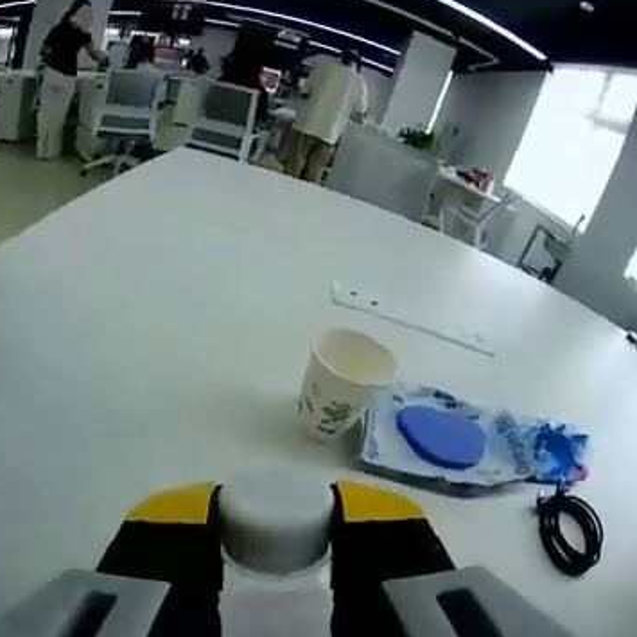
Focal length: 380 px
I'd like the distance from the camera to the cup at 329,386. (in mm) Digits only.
275
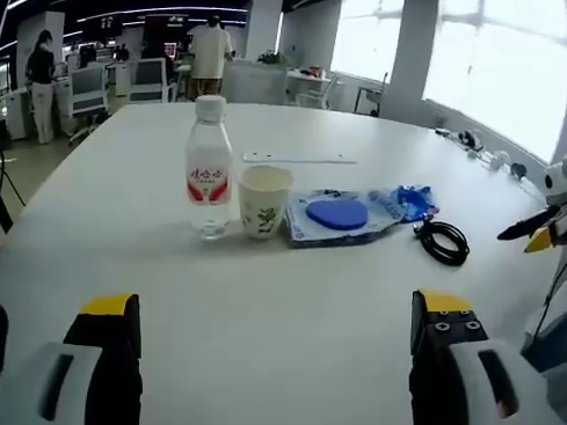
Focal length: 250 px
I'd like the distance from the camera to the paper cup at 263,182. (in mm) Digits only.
324
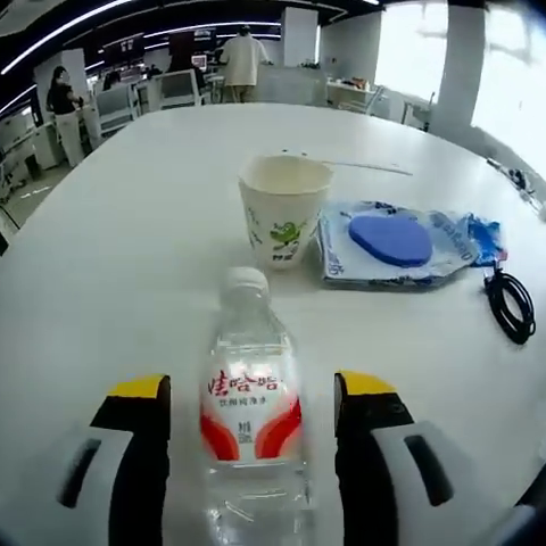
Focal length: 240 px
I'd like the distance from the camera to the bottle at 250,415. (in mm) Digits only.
86
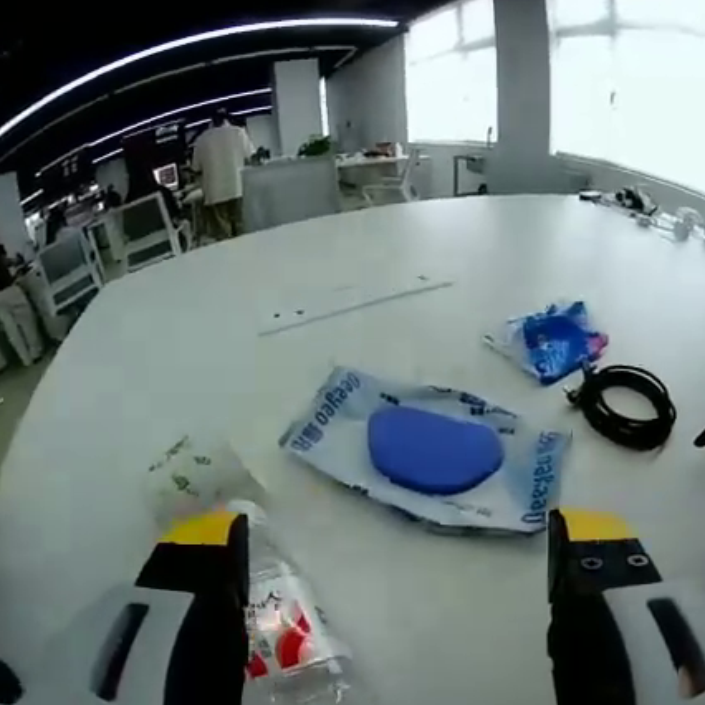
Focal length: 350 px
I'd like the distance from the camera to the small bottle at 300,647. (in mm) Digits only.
112
